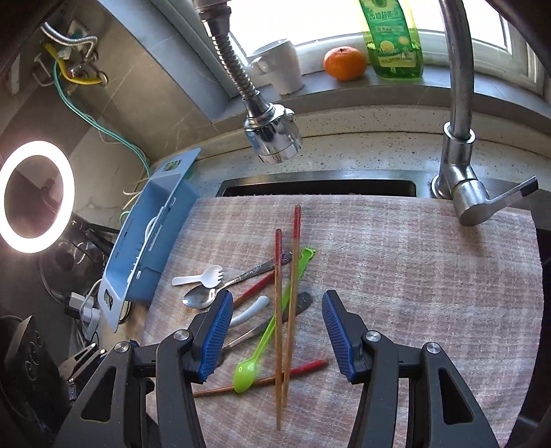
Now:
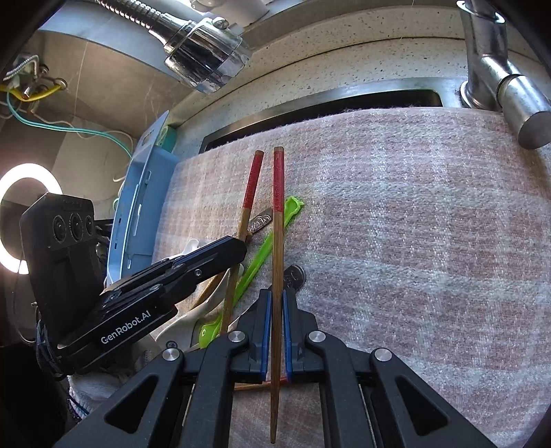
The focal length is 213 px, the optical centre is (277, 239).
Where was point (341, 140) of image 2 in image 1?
[344, 214]
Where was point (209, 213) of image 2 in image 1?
[233, 247]
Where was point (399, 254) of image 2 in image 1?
[373, 287]
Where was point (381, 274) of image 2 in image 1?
[361, 299]
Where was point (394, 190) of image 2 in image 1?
[374, 251]
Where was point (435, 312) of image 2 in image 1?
[394, 321]
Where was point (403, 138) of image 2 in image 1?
[384, 219]
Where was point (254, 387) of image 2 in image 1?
[262, 383]
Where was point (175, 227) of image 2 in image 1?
[194, 253]
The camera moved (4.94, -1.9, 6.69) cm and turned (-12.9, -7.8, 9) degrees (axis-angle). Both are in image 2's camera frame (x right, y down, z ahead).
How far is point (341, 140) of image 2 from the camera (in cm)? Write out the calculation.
Match in image 1: (344, 214)
Lens distortion: too large to triangulate
Depth: about 13.6 cm
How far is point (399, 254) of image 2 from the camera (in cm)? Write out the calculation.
Match in image 1: (373, 287)
Lens distortion: too large to triangulate
Depth: about 10.2 cm
